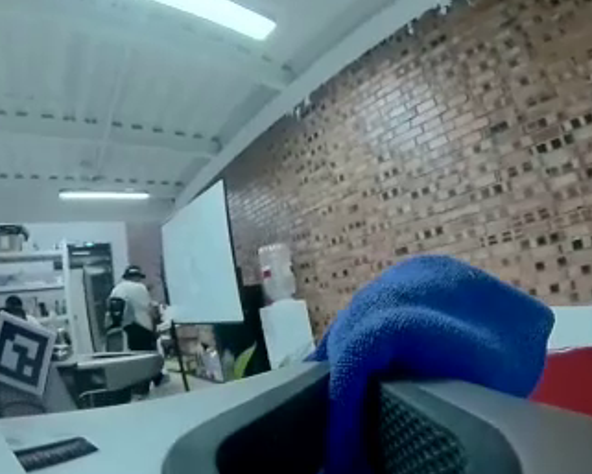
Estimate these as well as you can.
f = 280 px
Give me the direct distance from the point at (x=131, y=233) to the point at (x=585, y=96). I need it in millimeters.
Approximately 7038 millimeters
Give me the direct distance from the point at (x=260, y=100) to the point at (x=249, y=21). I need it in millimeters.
Approximately 1790 millimeters
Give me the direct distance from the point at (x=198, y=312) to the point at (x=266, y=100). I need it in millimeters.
Approximately 2652 millimeters
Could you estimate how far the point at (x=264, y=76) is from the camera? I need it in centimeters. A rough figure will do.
Approximately 278 centimeters
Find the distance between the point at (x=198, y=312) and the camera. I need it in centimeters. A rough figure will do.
Approximately 243 centimeters
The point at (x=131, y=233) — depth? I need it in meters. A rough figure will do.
Approximately 5.74 meters
